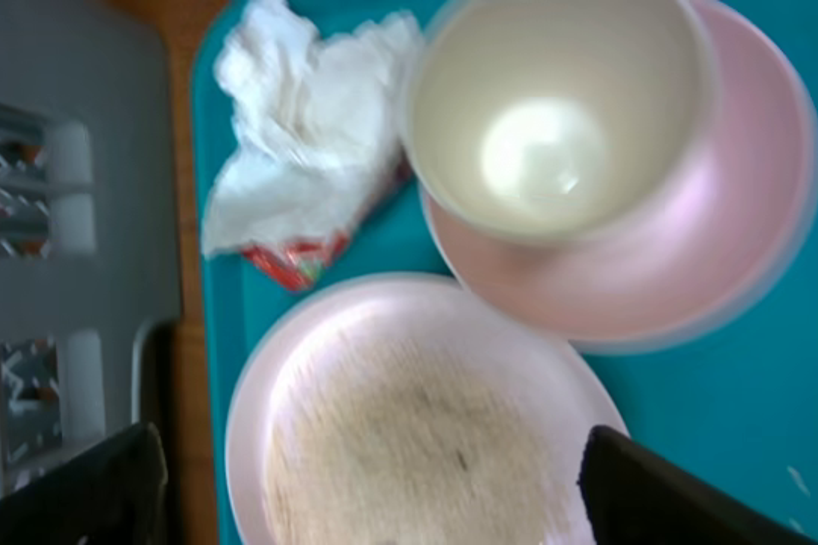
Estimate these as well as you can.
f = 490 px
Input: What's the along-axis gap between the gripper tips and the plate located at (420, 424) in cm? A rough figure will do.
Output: ~11 cm
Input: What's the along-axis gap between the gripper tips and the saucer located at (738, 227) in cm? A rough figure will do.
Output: ~8 cm
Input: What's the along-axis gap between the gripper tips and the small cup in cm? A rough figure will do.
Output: ~14 cm
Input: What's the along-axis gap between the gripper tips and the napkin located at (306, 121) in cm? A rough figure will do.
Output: ~16 cm
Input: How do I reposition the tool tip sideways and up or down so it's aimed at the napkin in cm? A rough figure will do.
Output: Left: 3 cm and up: 4 cm
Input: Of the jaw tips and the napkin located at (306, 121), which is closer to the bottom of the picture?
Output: The jaw tips
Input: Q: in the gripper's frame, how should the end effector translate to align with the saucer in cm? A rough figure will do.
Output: Right: 12 cm and up: 2 cm
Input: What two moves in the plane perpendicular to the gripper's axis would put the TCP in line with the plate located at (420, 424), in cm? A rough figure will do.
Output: Right: 2 cm and down: 9 cm
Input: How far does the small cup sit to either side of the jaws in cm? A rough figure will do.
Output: Right: 7 cm
